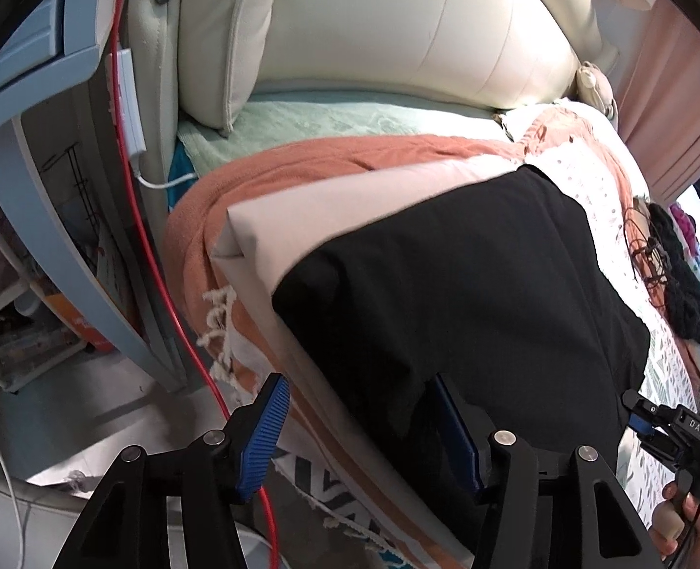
spatial distance point (549,417) to the beige folded cloth near (335,215) = 15 cm
estimated depth of the beige folded cloth near (335,215) = 15 cm
camera depth of point (549,417) = 12 cm
depth of the black garment near (458,298) = 13 cm
point (430,268) camera distance = 13 cm
